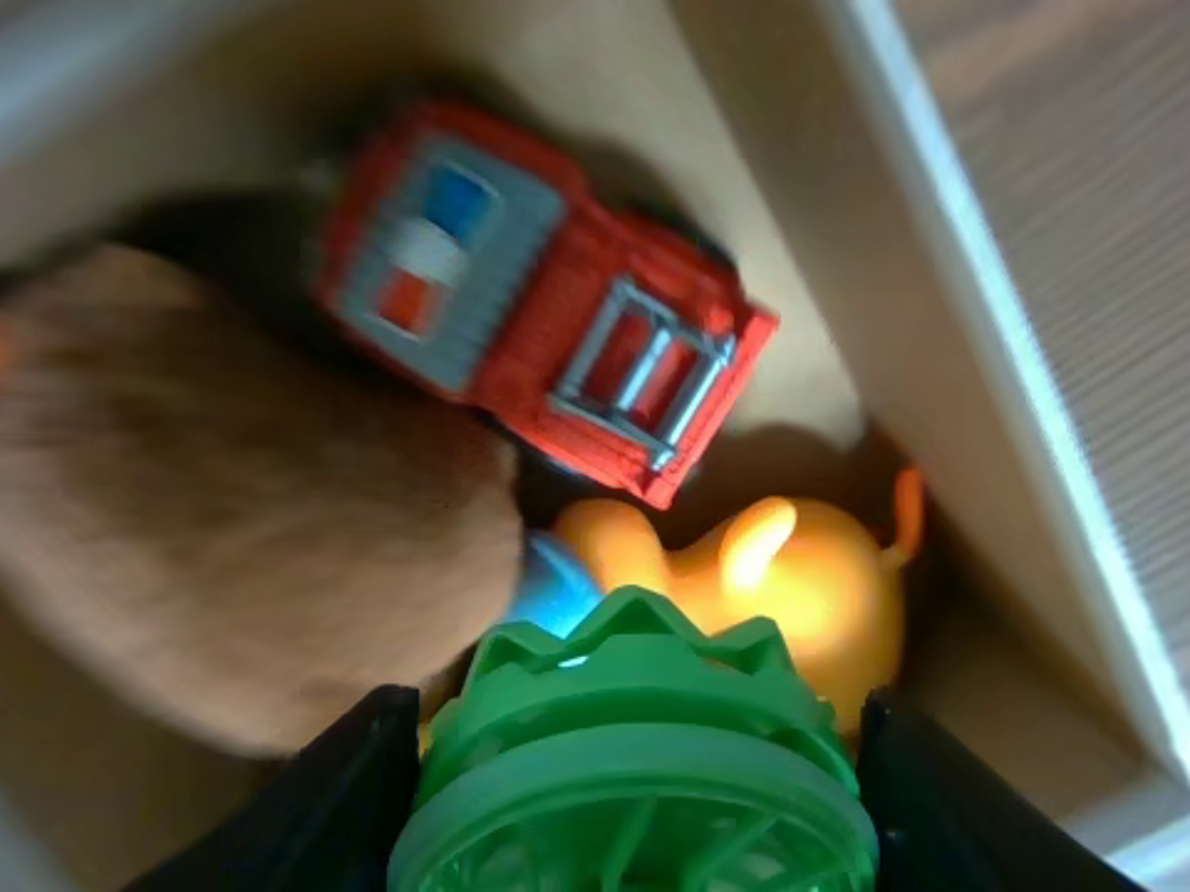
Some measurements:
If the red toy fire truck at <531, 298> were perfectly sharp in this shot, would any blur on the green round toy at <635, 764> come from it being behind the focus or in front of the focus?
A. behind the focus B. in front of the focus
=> B.
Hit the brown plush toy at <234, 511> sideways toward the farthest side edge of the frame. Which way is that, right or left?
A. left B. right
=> B.
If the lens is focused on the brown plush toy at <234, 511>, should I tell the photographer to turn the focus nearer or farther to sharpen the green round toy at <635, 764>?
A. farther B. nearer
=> B.
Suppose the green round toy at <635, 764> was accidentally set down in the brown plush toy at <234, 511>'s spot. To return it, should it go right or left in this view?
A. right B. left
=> A.
